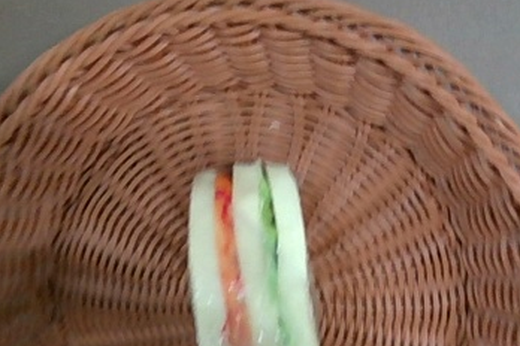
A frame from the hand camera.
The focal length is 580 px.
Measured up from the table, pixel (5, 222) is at thirty-five millimetres.
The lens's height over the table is three hundred one millimetres.
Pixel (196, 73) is twenty-two millimetres above the table.
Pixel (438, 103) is fifty-three millimetres above the table.
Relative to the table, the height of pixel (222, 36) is forty-three millimetres.
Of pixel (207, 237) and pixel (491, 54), pixel (207, 237) is higher.
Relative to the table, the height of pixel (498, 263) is thirty-four millimetres.
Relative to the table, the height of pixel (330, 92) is twenty millimetres.
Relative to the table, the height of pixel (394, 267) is fifteen millimetres.
